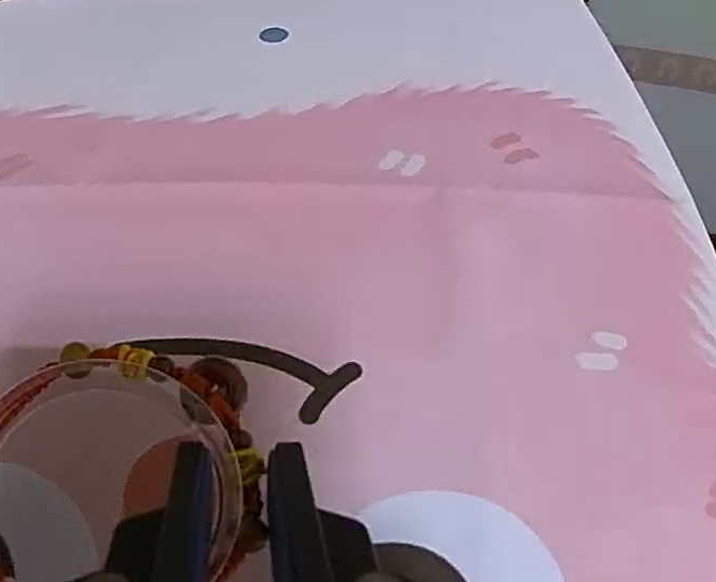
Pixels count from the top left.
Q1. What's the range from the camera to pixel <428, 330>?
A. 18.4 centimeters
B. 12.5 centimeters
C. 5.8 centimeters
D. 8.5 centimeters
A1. A. 18.4 centimeters

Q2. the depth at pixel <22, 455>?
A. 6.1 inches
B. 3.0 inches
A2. A. 6.1 inches

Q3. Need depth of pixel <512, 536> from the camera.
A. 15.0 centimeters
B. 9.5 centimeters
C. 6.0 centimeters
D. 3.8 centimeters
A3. A. 15.0 centimeters

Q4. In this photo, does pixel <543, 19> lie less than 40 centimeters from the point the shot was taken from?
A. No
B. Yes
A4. B. Yes

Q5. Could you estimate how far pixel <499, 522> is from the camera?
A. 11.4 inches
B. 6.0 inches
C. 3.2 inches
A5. B. 6.0 inches

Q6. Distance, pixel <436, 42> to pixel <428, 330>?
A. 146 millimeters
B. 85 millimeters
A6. A. 146 millimeters

